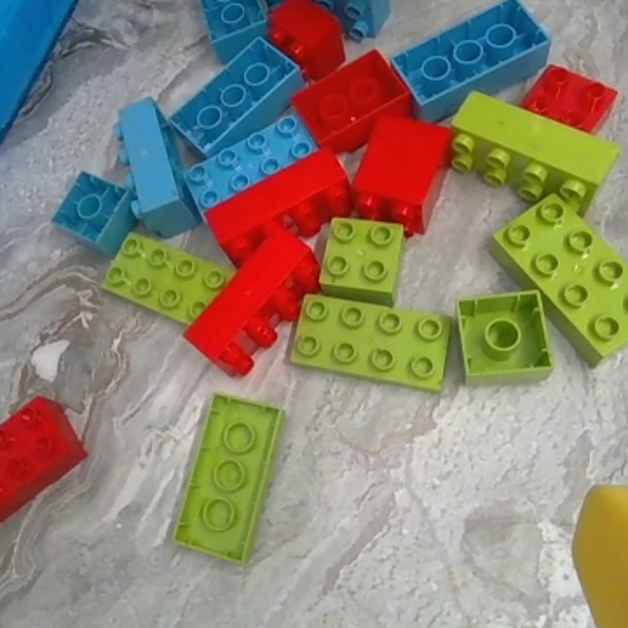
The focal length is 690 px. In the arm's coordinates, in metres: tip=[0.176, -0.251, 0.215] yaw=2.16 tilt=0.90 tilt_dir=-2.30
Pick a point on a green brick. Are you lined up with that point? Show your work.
Green brick: pixel (600, 302)
Going straight down, the gripper lands at: (387, 554)
Gap right in the picture ≈ 0.090 m
Gap up in the picture ≈ 0.088 m
Picture right, in the arm's axes = (cos(yaw), sin(yaw)) = (cos(2.16), sin(2.16)) = (-0.556, 0.831)
Picture up, in the arm's axes = (-sin(yaw), cos(yaw)) = (-0.831, -0.556)
Move = gap right · picture right + gap up · picture up = 0.090 · (-0.556, 0.831) + 0.088 · (-0.831, -0.556) = (-0.123, 0.026) m
Goal = tip + move = (0.176, -0.251) + (-0.123, 0.026) = (0.053, -0.225) m
Length of the move = √((-0.123)² + 0.026²) = 0.126 m
Lined up (within 0.02 m)? 0.126 ≥ 0.02, so no
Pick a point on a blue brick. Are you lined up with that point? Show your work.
Blue brick: pixel (499, 47)
Going straight down, the gripper lands at: (387, 554)
Gap right in the picture ≈ 0.072 m
Gap up in the picture ≈ 0.209 m
Picture right, in the arm's axes = (cos(yaw), sin(yaw)) = (cos(2.16), sin(2.16)) = (-0.556, 0.831)
Picture up, in the arm's axes = (-sin(yaw), cos(yaw)) = (-0.831, -0.556)
Move = gap right · picture right + gap up · picture up = 0.072 · (-0.556, 0.831) + 0.209 · (-0.831, -0.556) = (-0.214, -0.056) m
Goal = tip + move = (0.176, -0.251) + (-0.214, -0.056) = (-0.038, -0.307) m
Length of the move = √((-0.214)² + (-0.056)²) = 0.221 m
Lined up (within 0.02 m)? 0.221 ≥ 0.02, so no
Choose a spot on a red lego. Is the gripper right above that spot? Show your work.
Red lego: pixel (34, 445)
Going straight down, the gripper lands at: (387, 554)
Gap right in the picture ≈ -0.146 m
Gap up in the picture ≈ 0.044 m
Picture right, in the arm's axes = (cos(yaw), sin(yaw)) = (cos(2.16), sin(2.16)) = (-0.556, 0.831)
Picture up, in the arm's axes = (-sin(yaw), cos(yaw)) = (-0.831, -0.556)
Move = gap right · picture right + gap up · picture up = -0.146 · (-0.556, 0.831) + 0.044 · (-0.831, -0.556) = (0.045, -0.146) m
Goal = tip + move = (0.176, -0.251) + (0.045, -0.146) = (0.221, -0.397) m
Length of the move = √(0.045² + (-0.146)²) = 0.153 m
Lined up (within 0.02 m)? 0.153 ≥ 0.02, so no
